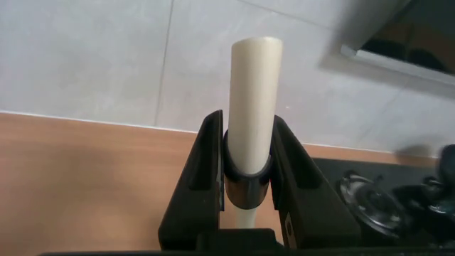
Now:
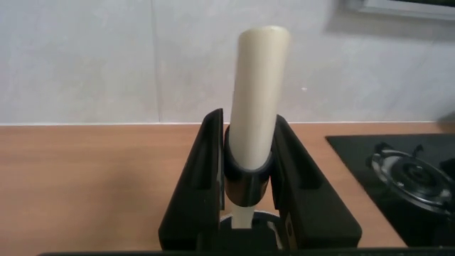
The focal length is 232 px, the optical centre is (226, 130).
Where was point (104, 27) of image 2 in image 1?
[118, 32]
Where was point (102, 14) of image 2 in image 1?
[119, 21]
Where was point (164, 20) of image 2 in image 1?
[178, 35]
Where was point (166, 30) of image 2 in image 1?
[177, 44]
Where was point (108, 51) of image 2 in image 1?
[117, 54]
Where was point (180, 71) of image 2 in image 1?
[182, 82]
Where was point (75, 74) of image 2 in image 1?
[79, 70]
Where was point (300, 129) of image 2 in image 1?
hidden
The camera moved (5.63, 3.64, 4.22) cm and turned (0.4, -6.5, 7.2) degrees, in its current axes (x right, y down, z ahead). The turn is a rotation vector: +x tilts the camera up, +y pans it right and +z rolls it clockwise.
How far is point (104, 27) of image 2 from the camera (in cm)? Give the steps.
Same point in image 1: (118, 32)
Lens distortion: small
Without the rotation = (118, 32) rotated by (-0.4, 6.5, -7.2) degrees = (138, 50)
Parallax in x = 138 - 104 = 34 px
Pixels from centre = 138 - 226 = -88 px
Depth = (focal length * move right - pixels from centre * move ahead) / parallax = (232 * 5.63 - (-88) * 4.22) / 34 = (1306.16 - (-371.36)) / 34 = 1677.52 / 34 = 49.3 cm
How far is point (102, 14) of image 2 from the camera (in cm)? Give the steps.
Same point in image 1: (119, 21)
Lens distortion: small
Without the rotation = (119, 21) rotated by (-0.4, 6.5, -7.2) degrees = (138, 40)
Parallax in x = 138 - 102 = 36 px
Pixels from centre = 138 - 226 = -88 px
Depth = (focal length * move right - pixels from centre * move ahead) / parallax = (232 * 5.63 - (-88) * 4.22) / 36 = (1306.16 - (-371.36)) / 36 = 1677.52 / 36 = 46.6 cm
